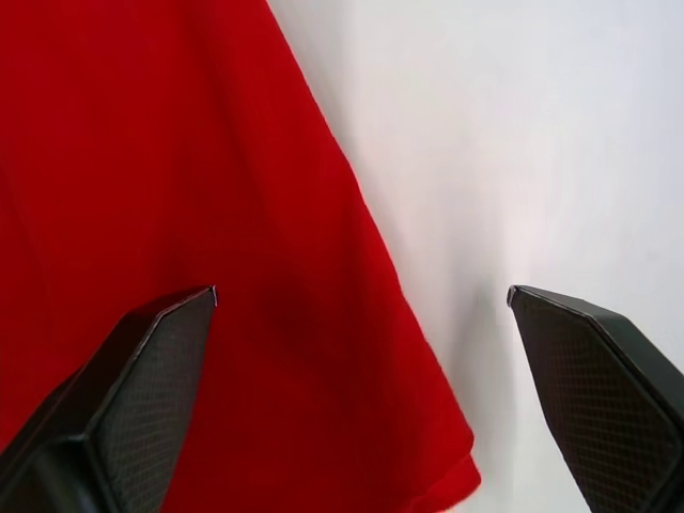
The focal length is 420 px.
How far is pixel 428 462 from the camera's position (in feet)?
0.32

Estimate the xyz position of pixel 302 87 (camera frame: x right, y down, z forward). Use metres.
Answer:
(-0.011, -0.044, 0.108)

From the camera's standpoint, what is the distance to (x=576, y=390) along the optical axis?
7.4 cm

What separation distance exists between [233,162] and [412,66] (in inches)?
2.09

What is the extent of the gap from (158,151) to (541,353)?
0.10 meters

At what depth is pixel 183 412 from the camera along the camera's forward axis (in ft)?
0.26

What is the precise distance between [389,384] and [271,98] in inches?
2.97

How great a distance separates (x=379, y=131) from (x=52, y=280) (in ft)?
0.29

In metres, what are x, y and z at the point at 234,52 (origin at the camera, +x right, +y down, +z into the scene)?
(-0.027, -0.051, 0.103)

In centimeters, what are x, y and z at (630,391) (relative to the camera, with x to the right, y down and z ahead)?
(4.2, 2.0, 6.0)

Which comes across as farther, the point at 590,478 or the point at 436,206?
the point at 436,206

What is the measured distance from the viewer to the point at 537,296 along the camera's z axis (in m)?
0.09

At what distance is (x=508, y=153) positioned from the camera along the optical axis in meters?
0.11

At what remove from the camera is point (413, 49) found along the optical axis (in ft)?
0.36

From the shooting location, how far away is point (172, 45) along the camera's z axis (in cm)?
10.6

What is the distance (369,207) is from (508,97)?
0.05 metres

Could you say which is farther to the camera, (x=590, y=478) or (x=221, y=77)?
(x=221, y=77)

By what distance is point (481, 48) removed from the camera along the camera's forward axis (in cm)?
10.9

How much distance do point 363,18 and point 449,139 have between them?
1.60 inches

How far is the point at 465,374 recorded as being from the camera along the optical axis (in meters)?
0.10

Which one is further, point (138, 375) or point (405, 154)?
point (405, 154)
